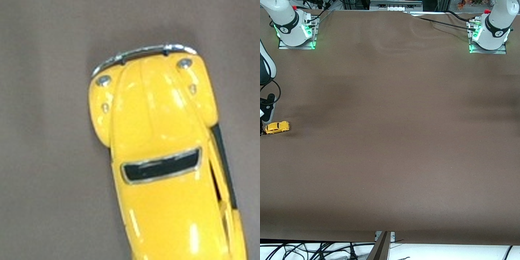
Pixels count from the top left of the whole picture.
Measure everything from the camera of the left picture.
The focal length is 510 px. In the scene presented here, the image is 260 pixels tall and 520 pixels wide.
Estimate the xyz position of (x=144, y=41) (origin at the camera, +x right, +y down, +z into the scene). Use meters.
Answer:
(0.006, -0.035, 0.203)

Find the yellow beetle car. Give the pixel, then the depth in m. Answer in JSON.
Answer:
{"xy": [165, 177], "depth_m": 0.183}

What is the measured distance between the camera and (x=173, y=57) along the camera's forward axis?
0.625ft

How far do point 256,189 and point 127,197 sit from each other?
0.059 meters

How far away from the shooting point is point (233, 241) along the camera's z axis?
0.196 metres

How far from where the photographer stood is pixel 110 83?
190 mm

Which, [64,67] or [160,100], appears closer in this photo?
[160,100]

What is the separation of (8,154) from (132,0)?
0.080m

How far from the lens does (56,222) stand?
225 mm

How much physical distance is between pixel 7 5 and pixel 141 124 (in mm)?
71

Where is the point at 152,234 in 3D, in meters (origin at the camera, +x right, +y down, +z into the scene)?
(0.009, 0.037, 0.187)

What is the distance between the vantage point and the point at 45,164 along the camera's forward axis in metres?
0.219

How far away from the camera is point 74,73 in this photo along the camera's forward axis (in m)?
0.209

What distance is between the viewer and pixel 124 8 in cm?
20.0

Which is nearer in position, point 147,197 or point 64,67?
point 147,197

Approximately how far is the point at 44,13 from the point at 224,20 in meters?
0.070

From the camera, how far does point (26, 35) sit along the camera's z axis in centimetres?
20.7
